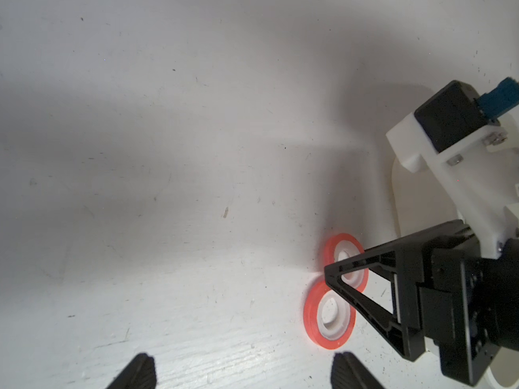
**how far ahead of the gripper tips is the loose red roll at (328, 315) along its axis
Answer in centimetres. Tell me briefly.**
10.9 centimetres.

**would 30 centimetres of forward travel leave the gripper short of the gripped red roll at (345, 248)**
no

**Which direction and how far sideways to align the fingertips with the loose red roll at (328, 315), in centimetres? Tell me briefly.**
Roughly 7.3 centimetres to the right.

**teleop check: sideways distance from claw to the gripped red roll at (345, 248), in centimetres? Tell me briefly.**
Best guess: 9.0 centimetres to the right.

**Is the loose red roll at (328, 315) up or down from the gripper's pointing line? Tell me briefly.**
Shift down.

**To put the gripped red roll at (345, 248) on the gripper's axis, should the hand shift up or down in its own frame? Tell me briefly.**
You'd move down.

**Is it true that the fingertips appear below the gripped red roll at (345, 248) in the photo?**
Yes.

